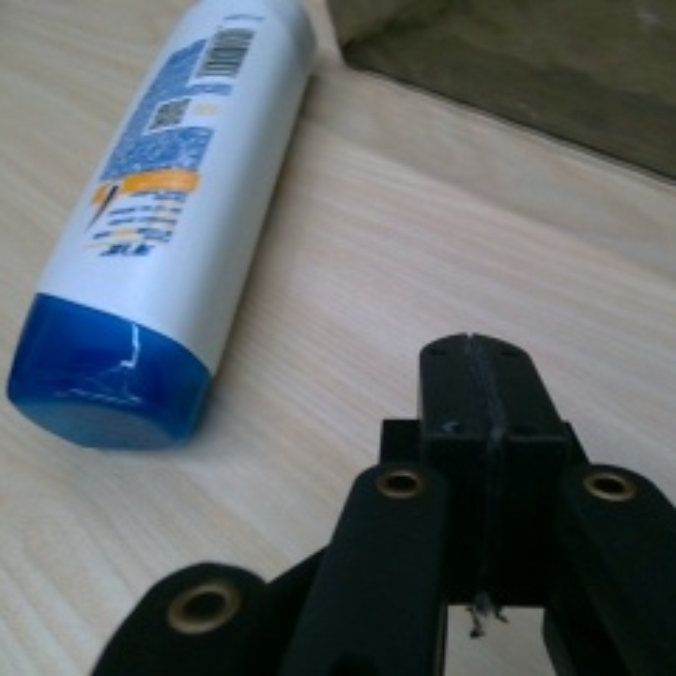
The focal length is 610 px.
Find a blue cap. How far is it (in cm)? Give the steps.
Pixel: (108, 384)
Opposite edges: (18, 354), (199, 414)
Size in the image = √((199 − 18)² + (414 − 354)²) = 191 px
Real size ≈ 4.5 cm
Distance from the camera = focal length × real size ÷ size in the image = 610 × 4.5 ÷ 191 = 14.4 cm
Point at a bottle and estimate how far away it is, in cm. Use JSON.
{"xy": [145, 274], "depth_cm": 15.4}
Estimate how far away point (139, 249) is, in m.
0.158
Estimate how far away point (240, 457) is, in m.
0.161
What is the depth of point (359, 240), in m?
0.194
